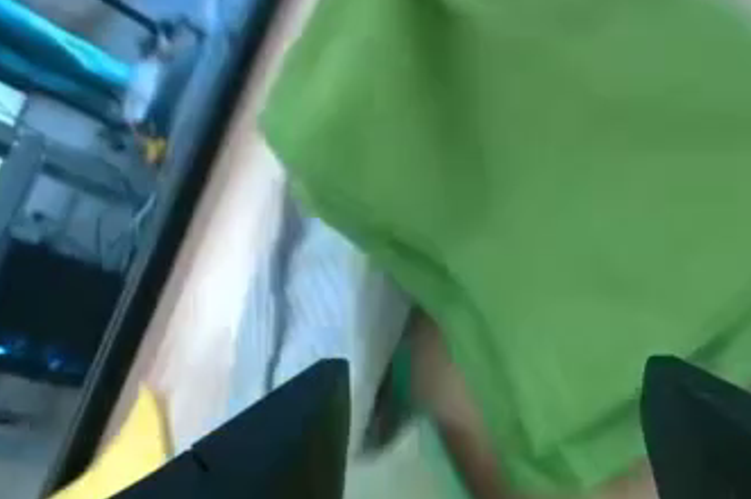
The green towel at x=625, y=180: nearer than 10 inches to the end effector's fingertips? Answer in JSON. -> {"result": true}
